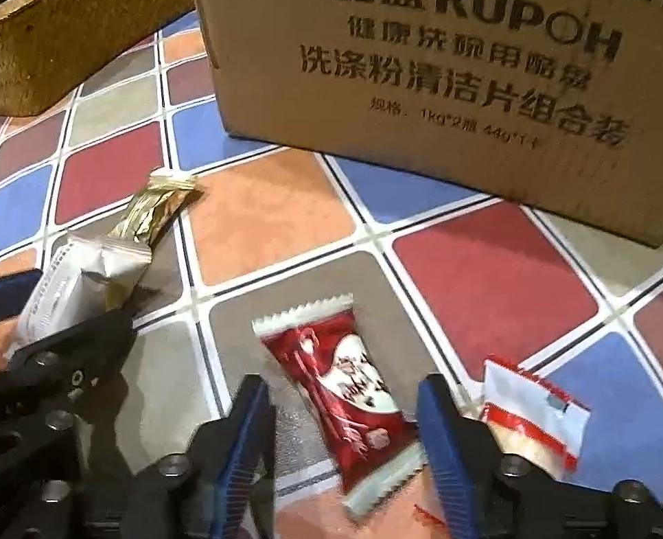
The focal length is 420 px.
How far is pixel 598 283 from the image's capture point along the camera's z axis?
0.15 m

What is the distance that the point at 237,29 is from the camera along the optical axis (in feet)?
0.52

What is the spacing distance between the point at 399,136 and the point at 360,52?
4.2cm

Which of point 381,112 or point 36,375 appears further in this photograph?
point 381,112

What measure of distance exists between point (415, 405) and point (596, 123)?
0.12 m

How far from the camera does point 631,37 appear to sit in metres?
0.10

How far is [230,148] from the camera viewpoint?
213mm

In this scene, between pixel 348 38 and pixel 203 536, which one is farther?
pixel 348 38

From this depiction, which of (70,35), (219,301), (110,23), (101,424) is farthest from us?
(110,23)

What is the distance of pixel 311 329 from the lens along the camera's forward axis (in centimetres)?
12.6

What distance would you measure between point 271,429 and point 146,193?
0.405 feet

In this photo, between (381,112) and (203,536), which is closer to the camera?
(203,536)

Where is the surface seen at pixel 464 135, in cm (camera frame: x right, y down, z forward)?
(5.5, -5.5, 16.2)

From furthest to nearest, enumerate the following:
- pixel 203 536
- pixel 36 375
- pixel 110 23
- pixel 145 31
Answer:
pixel 145 31
pixel 110 23
pixel 36 375
pixel 203 536

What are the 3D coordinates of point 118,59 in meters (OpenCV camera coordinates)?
(-0.196, -0.192, 0.318)

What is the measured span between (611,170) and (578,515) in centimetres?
13.6

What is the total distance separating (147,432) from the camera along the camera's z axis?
0.13 m

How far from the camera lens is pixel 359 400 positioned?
0.12m

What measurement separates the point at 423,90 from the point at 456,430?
12.4 centimetres

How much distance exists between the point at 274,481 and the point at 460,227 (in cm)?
12.3

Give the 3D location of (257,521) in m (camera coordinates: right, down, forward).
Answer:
(-0.022, 0.074, 0.108)

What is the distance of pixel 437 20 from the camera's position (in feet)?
0.41

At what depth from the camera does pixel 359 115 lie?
0.574 feet
